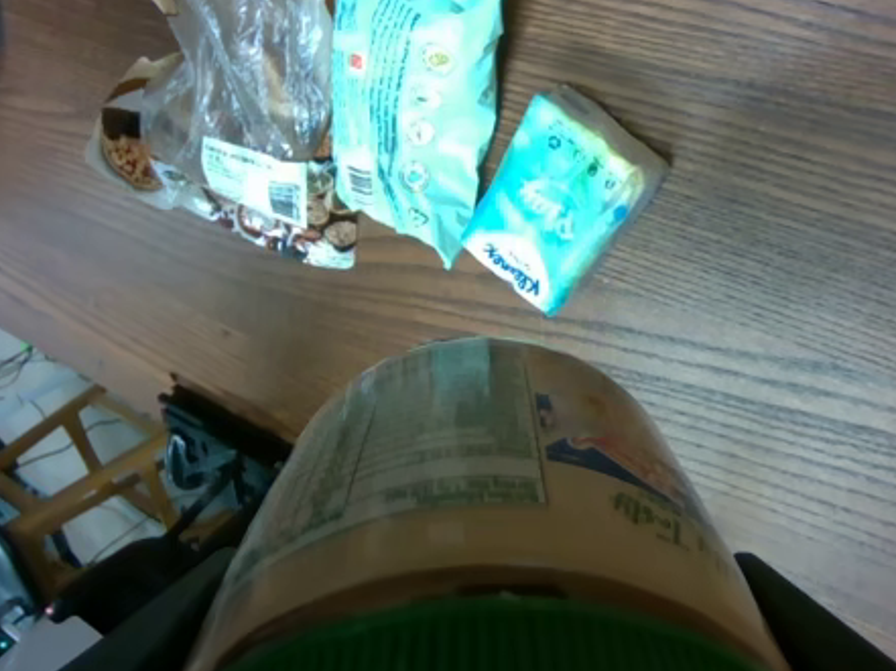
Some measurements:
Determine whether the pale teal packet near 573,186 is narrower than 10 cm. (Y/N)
Y
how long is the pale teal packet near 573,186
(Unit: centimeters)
7.6
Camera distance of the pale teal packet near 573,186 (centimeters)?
23.8
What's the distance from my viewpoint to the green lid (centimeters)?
5.4
